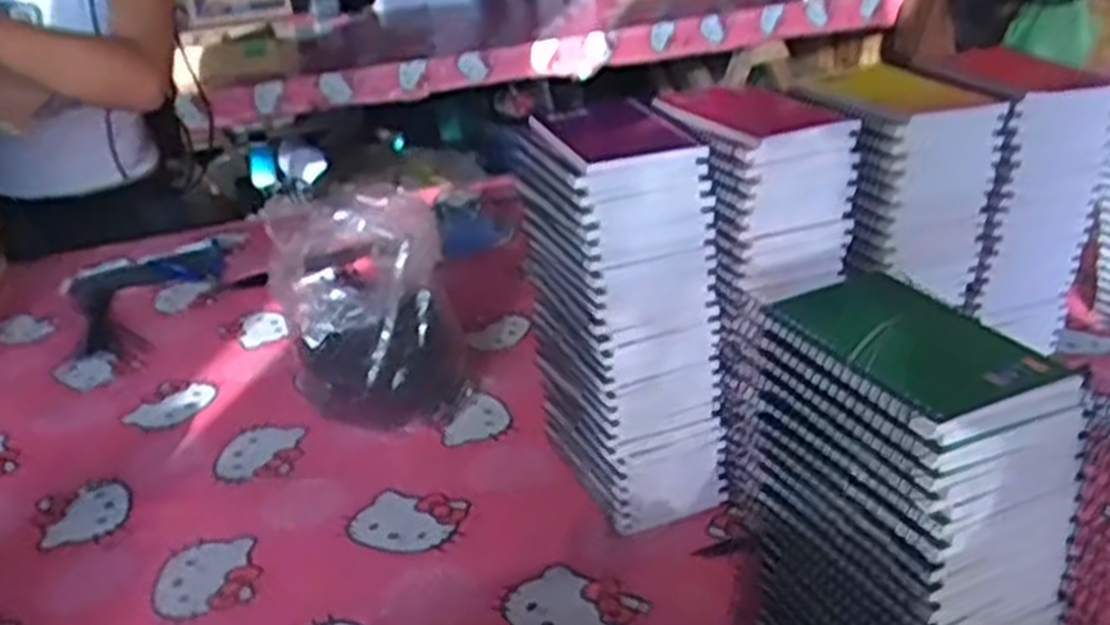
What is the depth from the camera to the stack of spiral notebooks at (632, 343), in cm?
70.8
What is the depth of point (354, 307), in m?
0.767
